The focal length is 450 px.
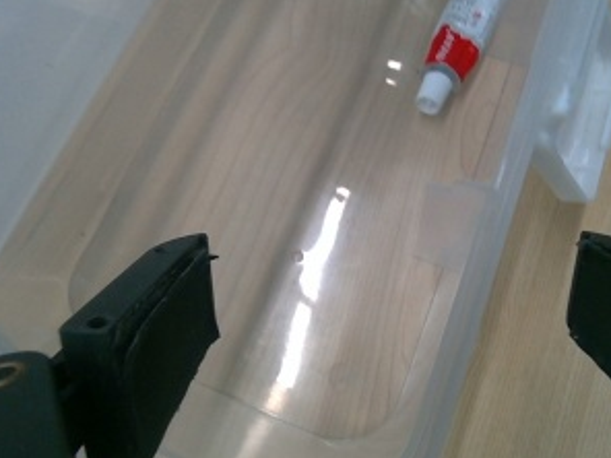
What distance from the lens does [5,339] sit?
237 mm

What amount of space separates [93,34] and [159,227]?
0.460 ft

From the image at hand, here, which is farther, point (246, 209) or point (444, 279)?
point (246, 209)

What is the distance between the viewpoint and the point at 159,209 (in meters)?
0.245

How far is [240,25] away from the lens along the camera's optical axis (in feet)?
0.891

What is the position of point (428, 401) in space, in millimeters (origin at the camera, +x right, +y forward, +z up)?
(55, 193, -76)

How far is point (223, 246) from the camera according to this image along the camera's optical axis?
0.762 feet

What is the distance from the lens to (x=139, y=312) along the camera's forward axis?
7.1 centimetres

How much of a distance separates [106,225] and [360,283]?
0.455ft

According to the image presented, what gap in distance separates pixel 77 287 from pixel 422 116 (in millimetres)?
200

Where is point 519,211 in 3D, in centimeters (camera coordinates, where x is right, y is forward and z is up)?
(10.4, 20.9, 0.9)

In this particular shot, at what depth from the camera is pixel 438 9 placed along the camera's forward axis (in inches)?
9.82

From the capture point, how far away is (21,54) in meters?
0.293

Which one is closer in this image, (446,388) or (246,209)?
(446,388)

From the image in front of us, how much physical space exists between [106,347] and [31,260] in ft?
0.716

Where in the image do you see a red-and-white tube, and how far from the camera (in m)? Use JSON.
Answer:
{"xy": [461, 38], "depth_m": 0.218}

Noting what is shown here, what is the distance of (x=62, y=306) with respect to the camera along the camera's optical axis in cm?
23.7

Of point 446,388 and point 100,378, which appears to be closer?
point 100,378
